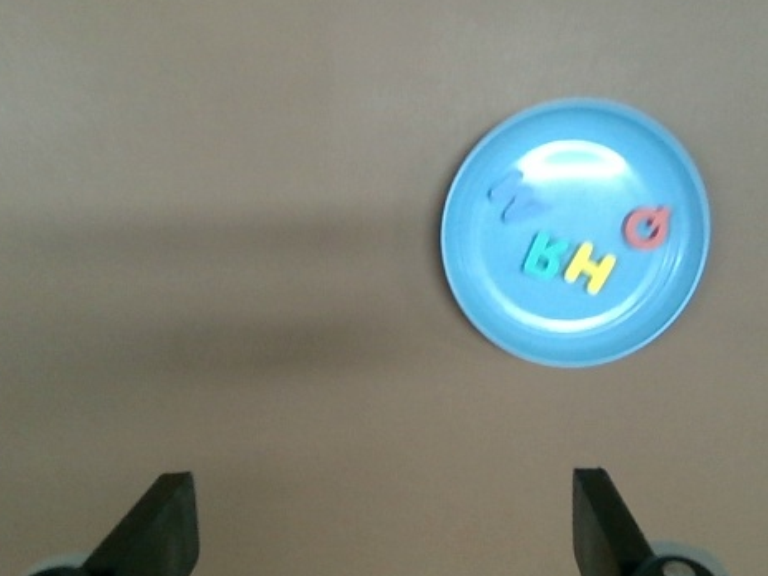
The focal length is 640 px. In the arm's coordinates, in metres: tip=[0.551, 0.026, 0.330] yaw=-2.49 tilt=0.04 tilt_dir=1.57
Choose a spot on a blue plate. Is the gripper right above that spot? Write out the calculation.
Blue plate: pixel (575, 227)
Going straight down, the gripper lands at: (419, 259)
Offset right in the picture ≈ 0.119 m
Offset up in the picture ≈ 0.025 m
Picture right, in the arm's axes = (cos(yaw), sin(yaw)) = (cos(-2.49), sin(-2.49)) = (-0.795, -0.606)
Picture up, in the arm's axes = (-sin(yaw), cos(yaw)) = (0.606, -0.795)
Move = offset right × picture right + offset up × picture up = 0.119 × (-0.795, -0.606) + 0.025 × (0.606, -0.795) = (-0.079, -0.092) m
New position = tip + move = (0.551, 0.026) + (-0.079, -0.092) = (0.472, -0.066) m
Length of the move = √((-0.079)² + (-0.092)²) = 0.121 m
Lined up (within 0.02 m)? 0.121 ≥ 0.02, so no
